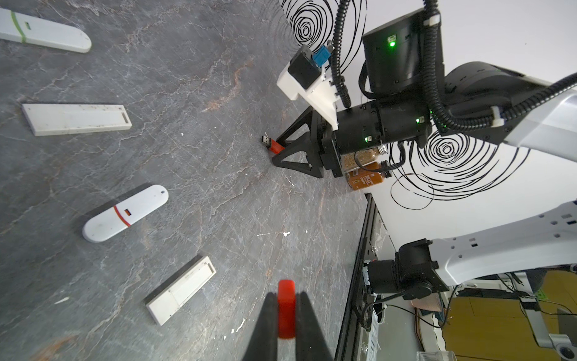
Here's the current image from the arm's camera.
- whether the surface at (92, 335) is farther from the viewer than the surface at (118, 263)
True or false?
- false
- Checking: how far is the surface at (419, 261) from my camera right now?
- 391 millimetres
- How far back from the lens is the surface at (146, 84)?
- 202 millimetres
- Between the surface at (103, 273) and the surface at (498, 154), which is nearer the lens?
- the surface at (103, 273)
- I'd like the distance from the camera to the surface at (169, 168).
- 197 millimetres
